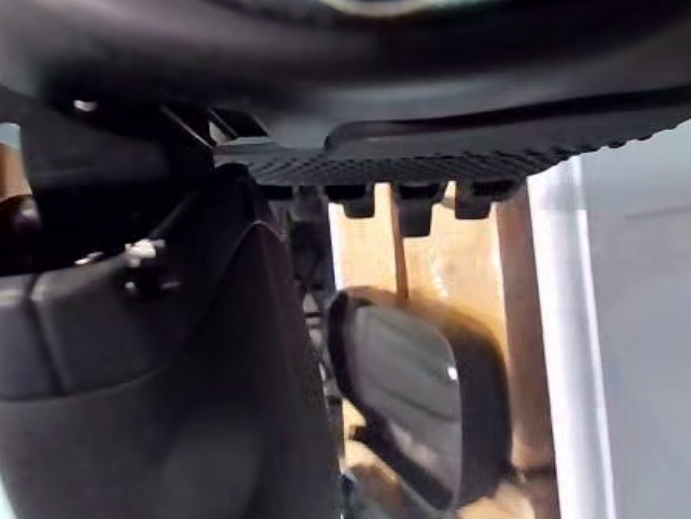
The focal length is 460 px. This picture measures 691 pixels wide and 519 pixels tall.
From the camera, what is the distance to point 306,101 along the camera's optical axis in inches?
2.12

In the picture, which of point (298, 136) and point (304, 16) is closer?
point (304, 16)

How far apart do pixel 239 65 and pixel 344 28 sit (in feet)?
0.04

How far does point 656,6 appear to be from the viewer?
0.155ft

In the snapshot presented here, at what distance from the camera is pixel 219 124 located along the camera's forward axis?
2.43 inches

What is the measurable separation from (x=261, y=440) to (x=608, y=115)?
0.203 feet

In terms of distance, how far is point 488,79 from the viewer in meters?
0.05

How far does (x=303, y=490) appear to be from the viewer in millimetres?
70

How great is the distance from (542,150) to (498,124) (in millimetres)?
16

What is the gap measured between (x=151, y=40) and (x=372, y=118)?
2.6 centimetres

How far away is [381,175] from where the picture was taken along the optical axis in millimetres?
91

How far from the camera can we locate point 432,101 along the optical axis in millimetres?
54

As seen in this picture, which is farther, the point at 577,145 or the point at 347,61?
the point at 577,145

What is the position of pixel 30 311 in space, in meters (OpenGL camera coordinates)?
(-0.029, -0.005, -0.042)

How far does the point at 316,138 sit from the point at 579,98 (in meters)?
0.03

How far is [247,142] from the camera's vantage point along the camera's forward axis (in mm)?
69

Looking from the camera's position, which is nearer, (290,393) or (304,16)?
(304,16)

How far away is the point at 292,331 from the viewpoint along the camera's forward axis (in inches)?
2.73

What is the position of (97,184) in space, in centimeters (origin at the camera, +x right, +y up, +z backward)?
(-2.9, 0.9, -5.5)

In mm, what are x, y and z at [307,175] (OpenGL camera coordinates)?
(-7, 16, -88)
